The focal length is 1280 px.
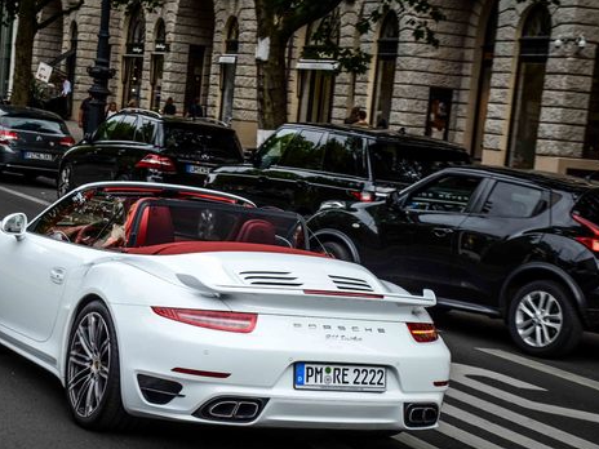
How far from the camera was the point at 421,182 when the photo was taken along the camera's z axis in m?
12.3

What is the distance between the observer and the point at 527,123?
28196mm

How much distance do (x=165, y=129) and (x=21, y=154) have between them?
6.30 meters

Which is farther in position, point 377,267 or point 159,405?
point 377,267

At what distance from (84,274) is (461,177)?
6170mm

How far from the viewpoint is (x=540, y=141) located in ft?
86.6

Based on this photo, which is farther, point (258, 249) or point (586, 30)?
point (586, 30)

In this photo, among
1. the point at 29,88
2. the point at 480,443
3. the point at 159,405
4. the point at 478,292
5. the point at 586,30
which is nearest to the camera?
the point at 159,405

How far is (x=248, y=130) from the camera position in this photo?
40.5m

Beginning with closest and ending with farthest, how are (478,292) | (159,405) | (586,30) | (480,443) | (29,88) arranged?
(159,405) → (480,443) → (478,292) → (586,30) → (29,88)

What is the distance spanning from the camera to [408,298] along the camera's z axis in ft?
20.9

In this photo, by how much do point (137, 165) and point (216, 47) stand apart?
2502cm

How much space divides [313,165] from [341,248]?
86.1 inches

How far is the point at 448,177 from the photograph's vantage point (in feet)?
40.3

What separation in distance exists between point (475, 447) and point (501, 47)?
22455mm

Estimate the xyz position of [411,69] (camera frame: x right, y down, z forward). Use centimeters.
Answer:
(273, -380, 3134)

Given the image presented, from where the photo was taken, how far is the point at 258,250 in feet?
22.1

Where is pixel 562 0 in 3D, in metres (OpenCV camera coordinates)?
(5.32, -4.54, 26.11)

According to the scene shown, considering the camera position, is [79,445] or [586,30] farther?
[586,30]

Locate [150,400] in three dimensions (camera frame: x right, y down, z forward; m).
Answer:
(-0.69, 0.82, 5.93)

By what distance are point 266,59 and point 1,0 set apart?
24.3 m

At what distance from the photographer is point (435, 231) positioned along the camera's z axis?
12.0 m

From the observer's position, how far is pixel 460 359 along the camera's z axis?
10.3 metres
